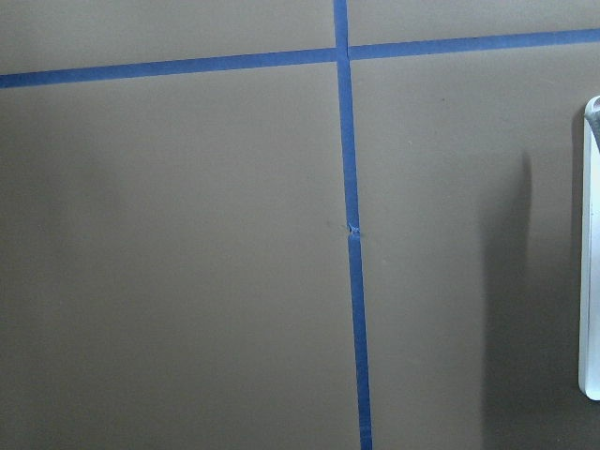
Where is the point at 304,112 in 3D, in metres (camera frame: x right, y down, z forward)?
(0.003, -0.089, 0.334)

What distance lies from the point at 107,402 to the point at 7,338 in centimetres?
9.7

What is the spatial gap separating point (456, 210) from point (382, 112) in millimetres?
96

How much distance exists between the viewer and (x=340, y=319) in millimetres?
354

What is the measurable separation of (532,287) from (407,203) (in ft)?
0.402

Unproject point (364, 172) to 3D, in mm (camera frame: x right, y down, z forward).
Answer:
(50, -43, 340)

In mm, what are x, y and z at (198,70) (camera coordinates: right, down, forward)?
(-78, -119, 331)

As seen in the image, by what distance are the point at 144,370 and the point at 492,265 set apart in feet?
0.969

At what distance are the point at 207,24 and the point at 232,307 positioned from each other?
0.219m

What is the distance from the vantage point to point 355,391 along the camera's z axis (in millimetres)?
361

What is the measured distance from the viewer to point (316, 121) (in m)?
0.335

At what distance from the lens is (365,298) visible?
35.2 cm

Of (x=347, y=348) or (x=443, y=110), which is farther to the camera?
(x=347, y=348)

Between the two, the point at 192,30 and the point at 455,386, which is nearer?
the point at 192,30

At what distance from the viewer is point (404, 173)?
13.37 inches

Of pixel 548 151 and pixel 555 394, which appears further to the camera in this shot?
pixel 555 394

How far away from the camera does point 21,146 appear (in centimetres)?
33.8

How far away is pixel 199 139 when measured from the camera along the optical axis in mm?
337

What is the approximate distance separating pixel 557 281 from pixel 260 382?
25.4 centimetres

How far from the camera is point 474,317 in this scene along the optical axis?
353 millimetres

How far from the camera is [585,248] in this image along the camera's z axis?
1.130 ft
